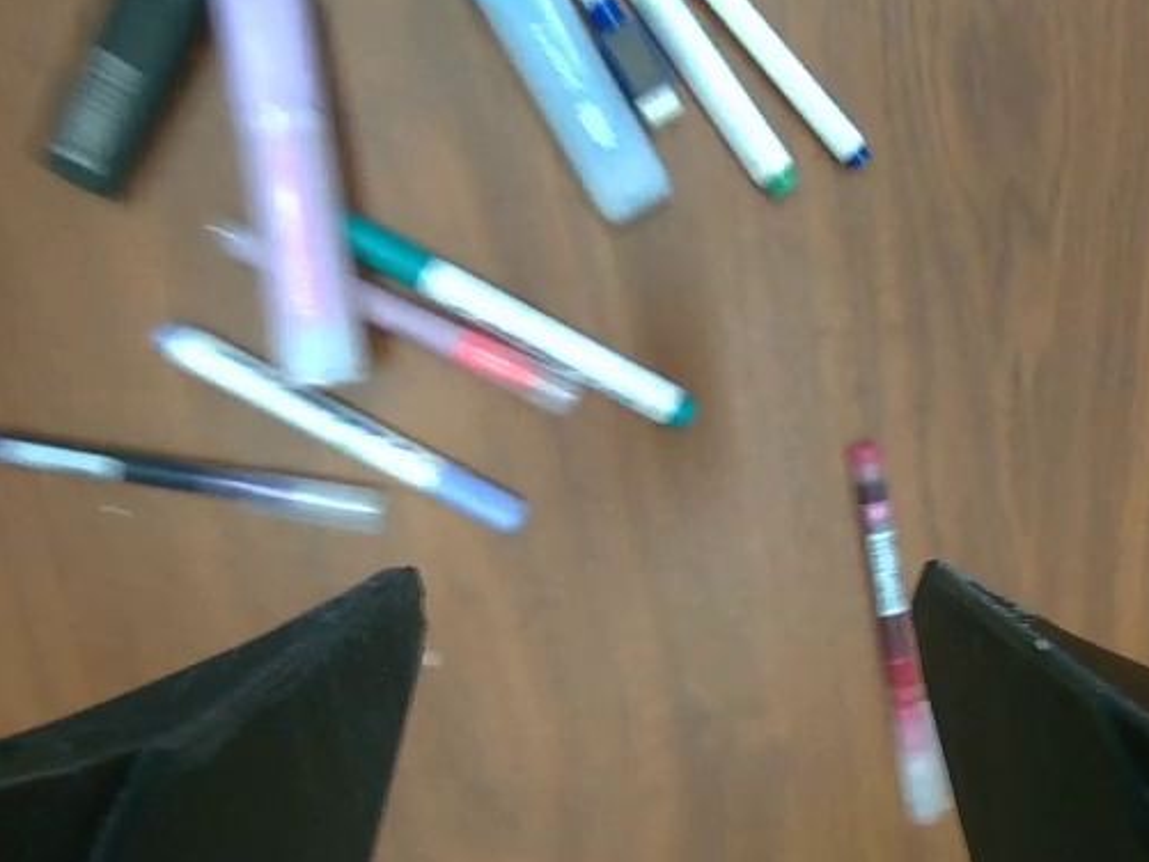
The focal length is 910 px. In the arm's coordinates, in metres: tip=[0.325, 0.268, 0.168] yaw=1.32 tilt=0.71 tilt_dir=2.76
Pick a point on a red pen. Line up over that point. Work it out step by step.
Red pen: at (918, 748)
Going straight down, the gripper lands at: (620, 452)
Gap right in the picture ≈ 0.108 m
Gap up in the picture ≈ -0.112 m
Picture right, in the arm's axes = (cos(yaw), sin(yaw)) = (cos(1.32), sin(1.32)) = (0.248, 0.969)
Picture up, in the arm's axes = (-sin(yaw), cos(yaw)) = (-0.969, 0.248)
Move = gap right * picture right + gap up * picture up = 0.108 * (0.248, 0.969) + (-0.112) * (-0.969, 0.248) = (0.135, 0.077) m
Target = tip + move = (0.325, 0.268) + (0.135, 0.077) = (0.460, 0.345) m
Length of the move = sqrt(0.135^2 + 0.077^2) = 0.155 m
Already lined up (within 0.02 m)? 0.155 >= 0.02, so no
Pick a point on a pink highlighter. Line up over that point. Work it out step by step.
Pink highlighter: at (260, 5)
Going straight down, the gripper lands at: (620, 452)
Gap right in the picture ≈ -0.099 m
Gap up in the picture ≈ 0.130 m
Picture right, in the arm's axes = (cos(yaw), sin(yaw)) = (cos(1.32), sin(1.32)) = (0.248, 0.969)
Picture up, in the arm's axes = (-sin(yaw), cos(yaw)) = (-0.969, 0.248)
Move = gap right * picture right + gap up * picture up = -0.099 * (0.248, 0.969) + 0.130 * (-0.969, 0.248) = (-0.151, -0.064) m
Target = tip + move = (0.325, 0.268) + (-0.151, -0.064) = (0.174, 0.204) m
Length of the move = sqrt((-0.151)^2 + (-0.064)^2) = 0.164 m
Already lined up (within 0.02 m)? 0.164 >= 0.02, so no
